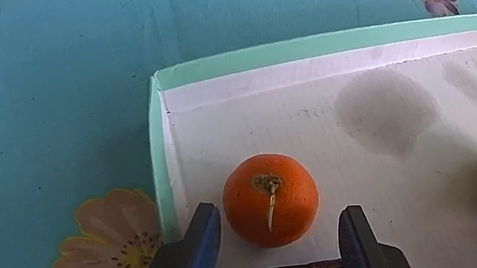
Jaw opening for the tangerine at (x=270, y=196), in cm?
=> roughly 3.5 centimetres
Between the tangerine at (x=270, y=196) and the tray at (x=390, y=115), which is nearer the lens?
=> The tangerine is the nearer one.
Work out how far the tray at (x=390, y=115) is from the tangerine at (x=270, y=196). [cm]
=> About 8.9 centimetres, straight-line.
